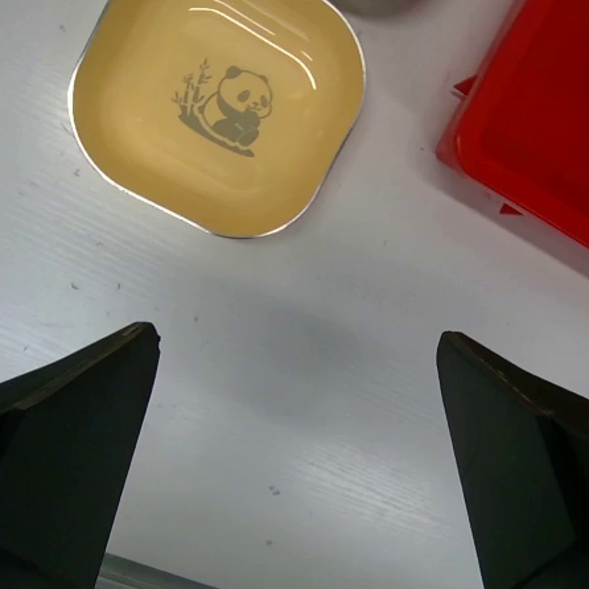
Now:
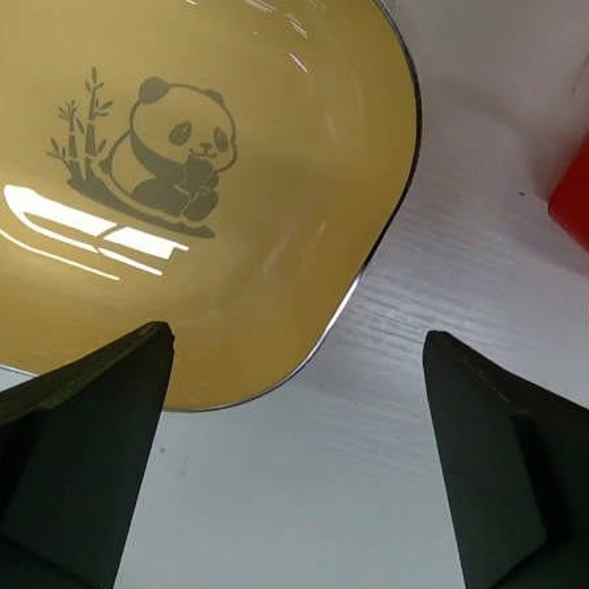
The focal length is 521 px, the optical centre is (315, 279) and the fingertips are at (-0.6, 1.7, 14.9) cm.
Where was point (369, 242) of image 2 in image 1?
[334, 151]
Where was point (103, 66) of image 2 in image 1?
[210, 58]
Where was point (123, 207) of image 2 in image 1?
[206, 134]
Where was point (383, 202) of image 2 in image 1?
[346, 127]
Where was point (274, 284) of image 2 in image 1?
[284, 182]
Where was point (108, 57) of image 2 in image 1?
[214, 53]
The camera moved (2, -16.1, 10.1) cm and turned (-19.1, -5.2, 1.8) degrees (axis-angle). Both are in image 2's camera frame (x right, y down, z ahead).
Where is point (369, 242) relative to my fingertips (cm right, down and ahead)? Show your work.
In image 1: (334, 151)
Lens distortion: small
Corrected for the turn = (334, 151) rotated by (19.1, 5.2, -1.8) degrees = (381, -62)
Disparity in y = -62 - 242 = -304 px
Pixels from centre = -62 - 279 = -341 px
Depth = (focal length * move down - pixels from centre * move ahead) / disparity = (521 * (-16.1) - (-341) * 10.1) / (-304) = (-8388.1 - (-3444.1)) / (-304) = -4944 / (-304) = 16.3 cm
Right of the camera = (x - centre x) * depth / focal length = (369 - 315) * 16.3 / 521 = 1.7 cm
Down from the camera = (y - centre y) * depth / focal length = (242 - 279) * 16.3 / 521 = -1.2 cm
From the fingertips = (right, down, depth) - fingertips = (1.7, -1.2, 16.3) - (-0.6, 1.7, 14.9) = (2.3, -2.9, 1.4) cm
Is that point where the fingertips would close? no
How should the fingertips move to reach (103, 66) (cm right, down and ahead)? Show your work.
In image 1: (210, 58)
Lens distortion: small
Corrected for the turn = (210, 58) rotated by (19.1, 5.2, -1.8) degrees = (229, -181)
Disparity in y = -181 - 66 = -247 px
Pixels from centre = -181 - 279 = -460 px
Depth = (focal length * move down - pixels from centre * move ahead) / disparity = (521 * (-16.1) - (-460) * 10.1) / (-247) = (-8388.1 - (-4646)) / (-247) = -3742.1 / (-247) = 15.2 cm
Right of the camera = (x - centre x) * depth / focal length = (103 - 315) * 15.2 / 521 = -6.2 cm
Down from the camera = (y - centre y) * depth / focal length = (66 - 279) * 15.2 / 521 = -6.2 cm
From the fingertips = (right, down, depth) - fingertips = (-6.2, -6.2, 15.2) - (-0.6, 1.7, 14.9) = (-5.6, -7.9, 0.3) cm
Is that point where the fingertips would close? no
